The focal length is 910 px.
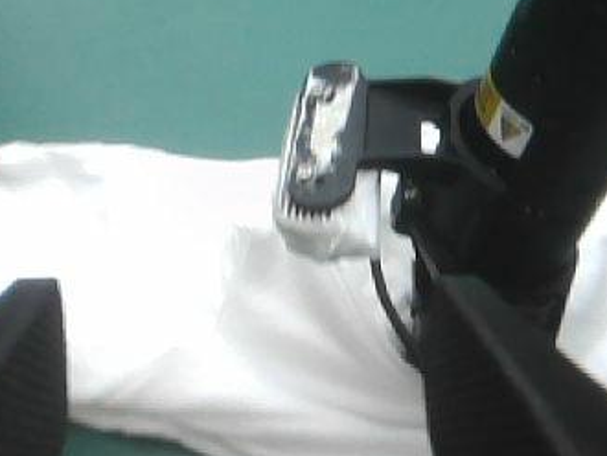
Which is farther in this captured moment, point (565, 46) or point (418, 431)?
point (418, 431)

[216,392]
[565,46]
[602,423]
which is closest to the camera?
[602,423]

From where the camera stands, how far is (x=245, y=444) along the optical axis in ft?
1.36

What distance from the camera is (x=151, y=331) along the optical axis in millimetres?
453

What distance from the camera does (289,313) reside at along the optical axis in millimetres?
438

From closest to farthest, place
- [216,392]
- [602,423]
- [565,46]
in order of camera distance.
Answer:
1. [602,423]
2. [565,46]
3. [216,392]

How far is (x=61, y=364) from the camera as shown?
11.8cm

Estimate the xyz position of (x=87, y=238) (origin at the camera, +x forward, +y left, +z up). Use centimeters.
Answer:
(47.5, 11.3, -0.6)

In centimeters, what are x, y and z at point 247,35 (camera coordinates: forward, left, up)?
(53.4, 3.3, 11.5)

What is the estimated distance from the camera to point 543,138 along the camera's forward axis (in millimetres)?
323

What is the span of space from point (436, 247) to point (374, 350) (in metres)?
0.09

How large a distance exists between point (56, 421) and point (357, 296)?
35.0 centimetres

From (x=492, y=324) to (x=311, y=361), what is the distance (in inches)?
13.28

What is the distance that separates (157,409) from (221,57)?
0.21 metres

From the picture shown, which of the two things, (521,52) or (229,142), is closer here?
(521,52)

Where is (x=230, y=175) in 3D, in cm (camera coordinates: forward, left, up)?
(48.9, 3.9, 2.8)

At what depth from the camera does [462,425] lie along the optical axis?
0.356 ft

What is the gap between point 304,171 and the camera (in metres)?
0.34

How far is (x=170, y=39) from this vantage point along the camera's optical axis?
533mm

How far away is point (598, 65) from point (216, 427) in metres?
0.23

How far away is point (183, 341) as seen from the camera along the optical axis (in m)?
0.45

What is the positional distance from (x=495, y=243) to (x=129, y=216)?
0.670 ft

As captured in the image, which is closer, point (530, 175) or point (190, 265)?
point (530, 175)
